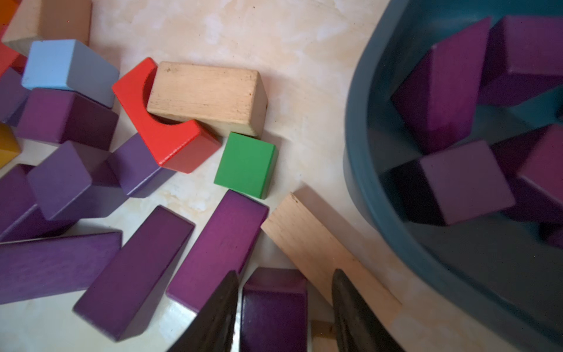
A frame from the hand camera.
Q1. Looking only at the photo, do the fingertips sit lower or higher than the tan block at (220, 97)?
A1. In the photo, the fingertips appear lower than the tan block at (220, 97).

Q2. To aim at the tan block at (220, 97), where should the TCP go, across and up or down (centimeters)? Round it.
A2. The horizontal and vertical correction to target the tan block at (220, 97) is 3 centimetres left and 7 centimetres up.

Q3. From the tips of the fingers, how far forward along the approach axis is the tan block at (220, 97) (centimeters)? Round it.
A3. The approach-axis offset between the TCP and the tan block at (220, 97) is 5 centimetres.

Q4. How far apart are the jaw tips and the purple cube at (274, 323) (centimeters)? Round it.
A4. Distance from the claw tips to the purple cube at (274, 323) is estimated at 2 centimetres.

